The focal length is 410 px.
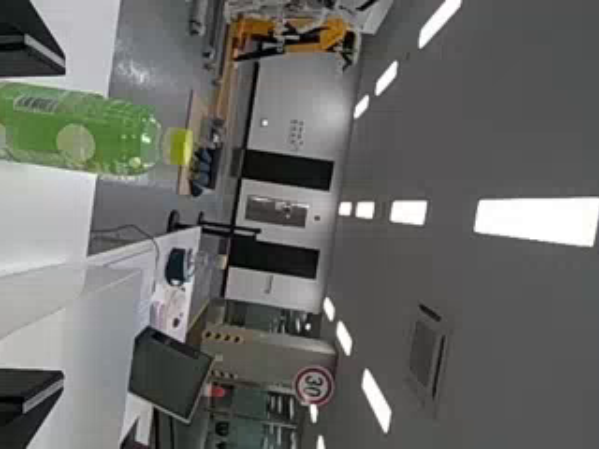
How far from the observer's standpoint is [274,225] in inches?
293.11

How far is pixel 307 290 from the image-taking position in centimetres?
779.9

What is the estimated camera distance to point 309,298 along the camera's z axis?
25.706 feet

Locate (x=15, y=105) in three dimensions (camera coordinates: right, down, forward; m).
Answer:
(-0.212, -0.089, 0.282)

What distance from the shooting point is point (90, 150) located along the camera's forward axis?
0.28 meters

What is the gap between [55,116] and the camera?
279mm

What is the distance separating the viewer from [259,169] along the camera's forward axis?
23.624ft

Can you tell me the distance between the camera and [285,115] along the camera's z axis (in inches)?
292.63

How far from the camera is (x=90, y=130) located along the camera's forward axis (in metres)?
0.28

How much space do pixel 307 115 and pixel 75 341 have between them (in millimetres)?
7451

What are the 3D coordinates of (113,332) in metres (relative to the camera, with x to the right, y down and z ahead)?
(-0.223, 0.130, 0.466)

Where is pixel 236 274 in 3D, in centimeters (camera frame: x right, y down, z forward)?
(-112.6, 88.6, 716.6)

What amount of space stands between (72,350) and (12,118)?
1.003 ft

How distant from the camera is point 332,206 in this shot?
7.88 m

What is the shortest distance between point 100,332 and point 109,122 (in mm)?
297
